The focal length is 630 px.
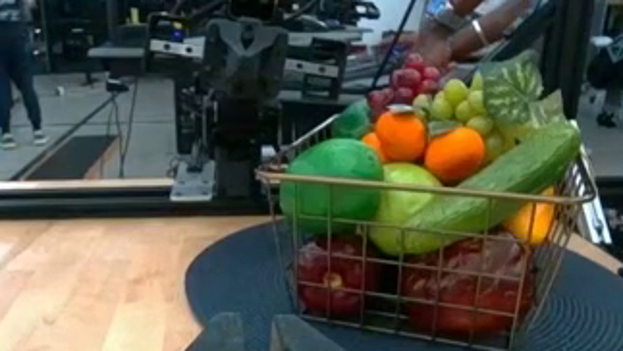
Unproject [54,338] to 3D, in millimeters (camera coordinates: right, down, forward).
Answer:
(-197, 125, 448)

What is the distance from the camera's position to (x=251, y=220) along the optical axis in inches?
28.67

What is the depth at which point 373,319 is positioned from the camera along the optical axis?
1.600 ft

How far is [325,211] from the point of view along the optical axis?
17.64 inches

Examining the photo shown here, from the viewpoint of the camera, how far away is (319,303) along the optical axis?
48.2cm

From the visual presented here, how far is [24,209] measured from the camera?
2.354 ft

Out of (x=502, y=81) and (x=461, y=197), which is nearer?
(x=461, y=197)

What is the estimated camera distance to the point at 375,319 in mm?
488

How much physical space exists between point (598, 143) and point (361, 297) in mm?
4484

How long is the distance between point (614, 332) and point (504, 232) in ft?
0.384

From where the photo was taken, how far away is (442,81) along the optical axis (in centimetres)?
59.8

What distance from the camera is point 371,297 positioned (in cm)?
48.6

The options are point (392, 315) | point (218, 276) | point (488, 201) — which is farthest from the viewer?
point (218, 276)

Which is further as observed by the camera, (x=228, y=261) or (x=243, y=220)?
(x=243, y=220)

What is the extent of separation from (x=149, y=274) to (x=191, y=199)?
0.580 ft

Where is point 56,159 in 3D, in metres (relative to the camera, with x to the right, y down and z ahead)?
(-1.732, -0.123, 4.079)

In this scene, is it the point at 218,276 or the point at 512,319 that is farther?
the point at 218,276

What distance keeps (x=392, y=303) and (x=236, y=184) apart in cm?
31.7

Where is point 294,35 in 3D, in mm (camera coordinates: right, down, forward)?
(-19, -128, 600)

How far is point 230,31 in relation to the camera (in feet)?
1.817

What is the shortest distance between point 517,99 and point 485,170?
75 millimetres

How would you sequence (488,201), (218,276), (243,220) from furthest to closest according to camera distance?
1. (243,220)
2. (218,276)
3. (488,201)

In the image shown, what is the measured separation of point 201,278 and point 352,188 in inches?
7.62
